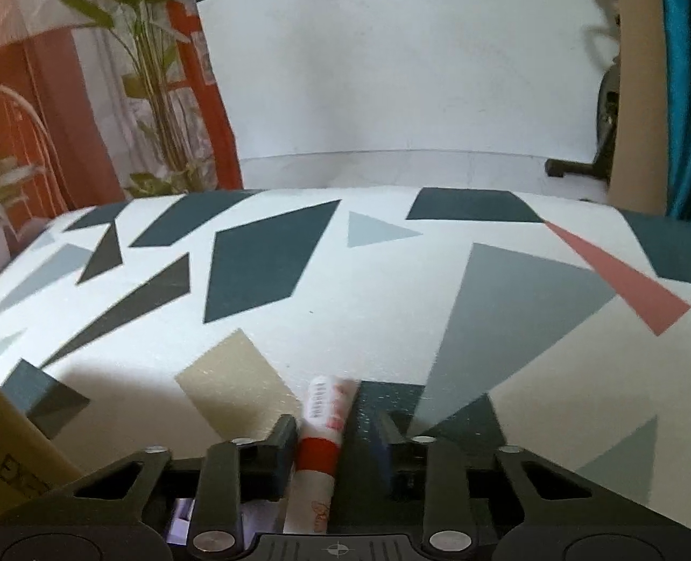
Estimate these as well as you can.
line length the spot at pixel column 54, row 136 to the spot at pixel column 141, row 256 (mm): 401
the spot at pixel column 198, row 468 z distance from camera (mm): 78
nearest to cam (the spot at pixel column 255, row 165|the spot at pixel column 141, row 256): spot at pixel column 141, row 256
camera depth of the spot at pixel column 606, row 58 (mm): 1309
